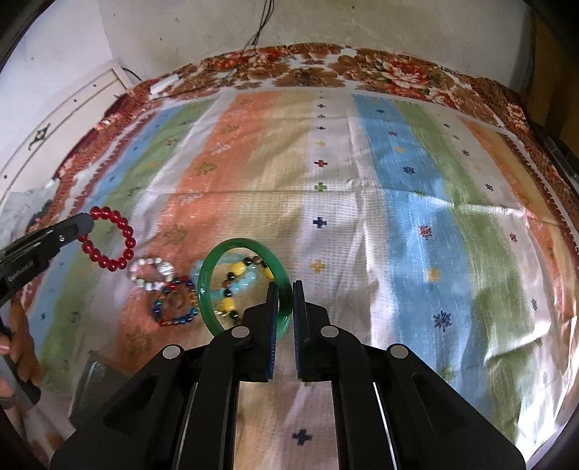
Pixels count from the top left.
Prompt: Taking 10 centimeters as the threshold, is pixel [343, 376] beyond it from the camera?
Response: No

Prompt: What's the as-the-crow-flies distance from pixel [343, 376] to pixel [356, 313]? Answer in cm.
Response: My estimate is 15.2 centimeters.

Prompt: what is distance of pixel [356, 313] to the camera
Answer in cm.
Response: Depth: 19.8 centimeters.

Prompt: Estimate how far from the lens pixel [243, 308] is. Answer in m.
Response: 0.216 meters or so.

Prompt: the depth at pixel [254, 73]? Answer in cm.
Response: It's roughly 62.9 centimeters from the lens.

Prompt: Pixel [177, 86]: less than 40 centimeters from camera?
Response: No

